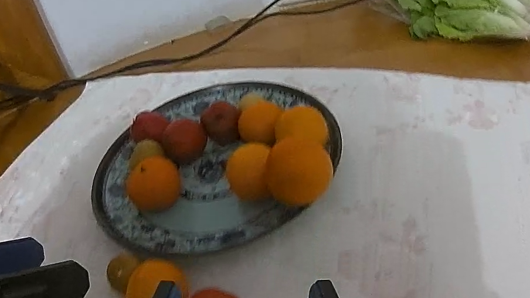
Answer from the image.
Knock the red fruit at (x=183, y=138) into the orange at (x=300, y=170): which way does the orange at (x=300, y=170) go on camera, left or right?
=> right
Right or left: which direction should I push the red fruit at (x=183, y=138) to widen its gap from the photo's centre line?
=> left
